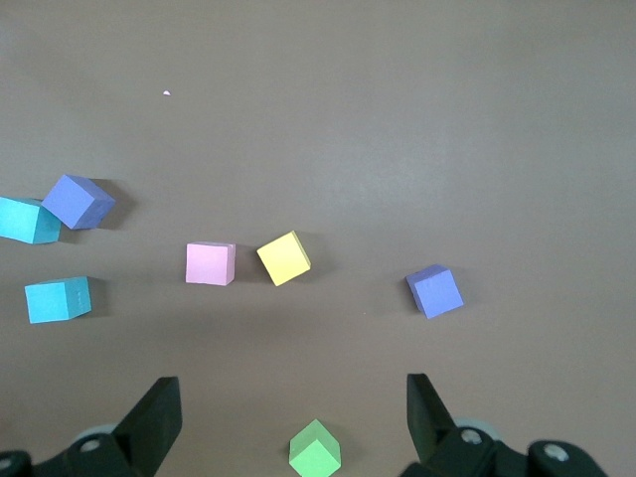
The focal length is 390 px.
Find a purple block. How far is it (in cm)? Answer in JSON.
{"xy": [76, 199], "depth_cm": 57.1}
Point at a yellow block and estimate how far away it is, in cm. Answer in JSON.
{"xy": [285, 260], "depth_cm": 57.6}
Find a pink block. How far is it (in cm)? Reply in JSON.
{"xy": [211, 260], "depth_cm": 57.7}
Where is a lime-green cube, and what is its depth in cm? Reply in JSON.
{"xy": [314, 449], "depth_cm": 60.0}
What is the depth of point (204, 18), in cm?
60.5
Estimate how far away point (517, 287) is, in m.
0.633
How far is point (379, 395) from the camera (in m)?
0.651
